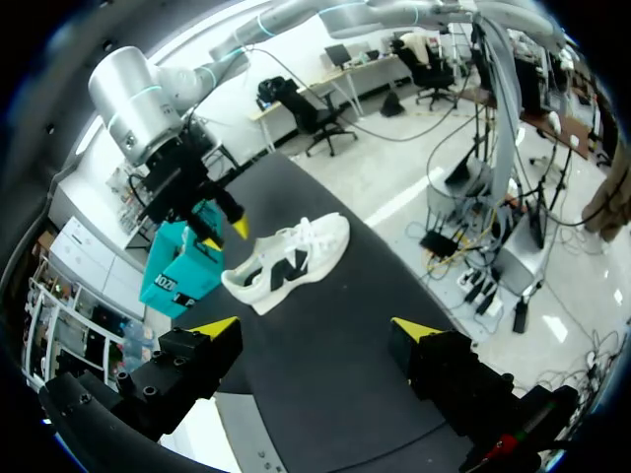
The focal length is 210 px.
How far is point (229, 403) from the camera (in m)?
0.260
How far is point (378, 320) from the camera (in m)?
0.329
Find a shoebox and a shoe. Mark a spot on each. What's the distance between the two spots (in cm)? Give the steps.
Shoebox: at (184, 268), depth ≈ 48.2 cm
Shoe: at (292, 258), depth ≈ 39.1 cm
Offset in the image plane ≈ 31.4 cm
Depth offset = 48.2 - 39.1 = 9.1 cm
Total distance = sqrt(offset in the image plane^2 + depth offset^2) = sqrt(31.4^2 + 9.1^2) = 32.7 cm
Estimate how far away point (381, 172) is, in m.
1.726
